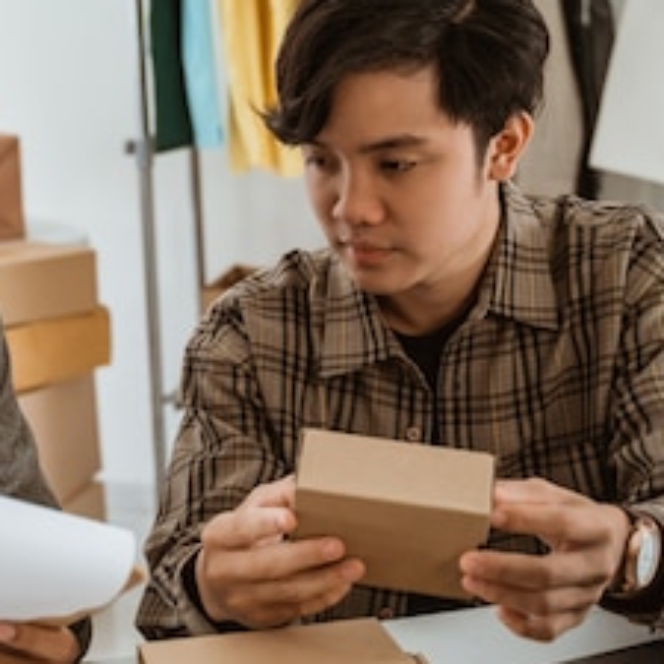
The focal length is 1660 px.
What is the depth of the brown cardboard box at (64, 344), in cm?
318.6
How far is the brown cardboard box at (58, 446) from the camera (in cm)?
343.0
